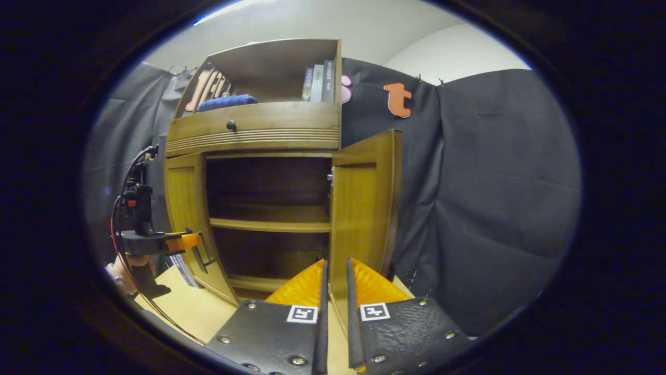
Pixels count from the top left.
In this image, the depth of the blue cloth seen at (226, 101) is roughly thirty-six centimetres.
The image puts the wooden shoe cabinet seen at (259, 130) at a depth of thirty-six centimetres.
Checking the spot at pixel (244, 138) against the spot at pixel (216, 175), the one with less depth is the spot at pixel (244, 138).
Weighing the spot at pixel (343, 172) against the spot at pixel (431, 271) for camera distance, the nearer is the spot at pixel (343, 172).
Measured from the camera, the spot at pixel (470, 248) is sixty-one centimetres away.
